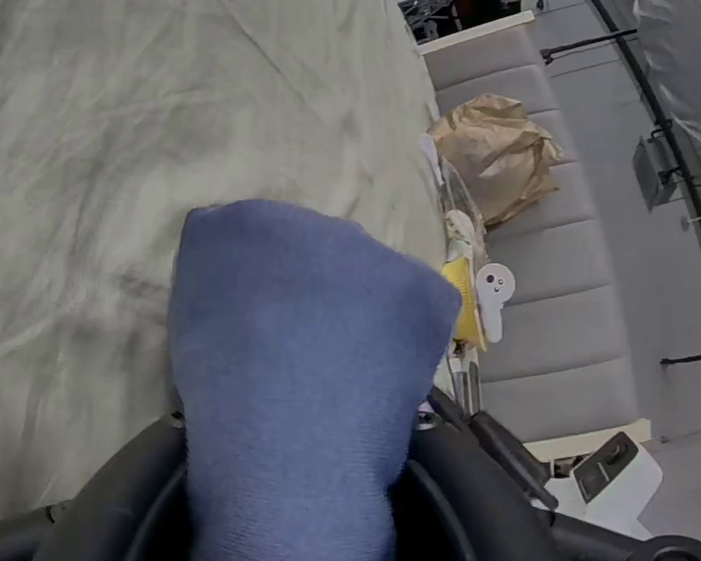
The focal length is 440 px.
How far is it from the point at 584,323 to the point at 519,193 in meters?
0.33

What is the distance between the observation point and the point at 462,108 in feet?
2.97

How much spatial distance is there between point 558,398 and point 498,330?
339 mm

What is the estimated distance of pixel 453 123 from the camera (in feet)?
2.96

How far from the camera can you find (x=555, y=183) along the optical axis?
944mm

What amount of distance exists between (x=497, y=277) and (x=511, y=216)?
0.33m

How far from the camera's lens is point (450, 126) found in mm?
902

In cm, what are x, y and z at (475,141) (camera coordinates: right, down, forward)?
(27.0, -28.4, 88.7)

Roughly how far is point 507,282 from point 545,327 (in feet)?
0.99

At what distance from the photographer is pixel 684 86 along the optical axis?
1.14 meters

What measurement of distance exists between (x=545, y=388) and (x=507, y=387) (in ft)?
0.28

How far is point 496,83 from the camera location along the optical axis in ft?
3.70

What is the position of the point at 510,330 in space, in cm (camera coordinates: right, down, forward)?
(36.7, 12.4, 99.3)

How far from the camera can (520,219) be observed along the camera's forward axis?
3.438ft

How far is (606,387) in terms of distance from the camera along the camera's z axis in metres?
0.90

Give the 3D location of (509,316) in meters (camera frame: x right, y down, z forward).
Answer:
(0.369, 0.090, 1.004)

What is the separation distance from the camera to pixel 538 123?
3.495ft
